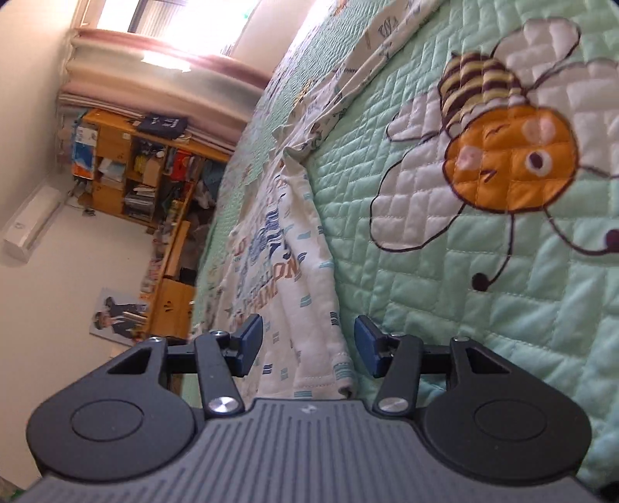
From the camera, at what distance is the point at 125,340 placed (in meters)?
1.771

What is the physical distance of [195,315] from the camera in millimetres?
960

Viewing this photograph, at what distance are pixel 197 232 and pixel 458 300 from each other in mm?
2600

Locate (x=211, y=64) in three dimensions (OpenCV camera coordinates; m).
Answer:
(-0.811, -1.548, 1.924)

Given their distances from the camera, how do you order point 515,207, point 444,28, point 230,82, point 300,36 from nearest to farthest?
point 515,207 < point 444,28 < point 300,36 < point 230,82

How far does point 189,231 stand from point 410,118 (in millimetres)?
2552

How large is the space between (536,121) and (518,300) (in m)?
0.078

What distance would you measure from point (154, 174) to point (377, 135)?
258.3 cm

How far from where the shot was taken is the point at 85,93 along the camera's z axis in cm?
179.3

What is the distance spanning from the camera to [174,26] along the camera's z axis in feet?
6.863

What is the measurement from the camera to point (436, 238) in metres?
0.132

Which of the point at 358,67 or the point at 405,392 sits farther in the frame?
the point at 358,67

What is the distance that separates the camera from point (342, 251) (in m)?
0.208

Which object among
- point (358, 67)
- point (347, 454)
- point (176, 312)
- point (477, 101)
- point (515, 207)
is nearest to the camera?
point (347, 454)

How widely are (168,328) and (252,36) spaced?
2307 millimetres

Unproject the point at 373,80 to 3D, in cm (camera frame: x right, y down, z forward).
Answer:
(6.2, -17.0, 24.6)

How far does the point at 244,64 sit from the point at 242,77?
0.378 feet

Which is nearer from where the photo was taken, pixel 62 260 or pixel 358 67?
pixel 358 67

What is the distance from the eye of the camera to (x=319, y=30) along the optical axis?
657 millimetres

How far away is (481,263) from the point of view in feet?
0.346

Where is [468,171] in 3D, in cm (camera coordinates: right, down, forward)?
(7.6, -3.9, 12.1)

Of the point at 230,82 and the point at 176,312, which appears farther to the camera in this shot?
the point at 230,82

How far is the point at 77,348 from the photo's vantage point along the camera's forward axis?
1519 millimetres
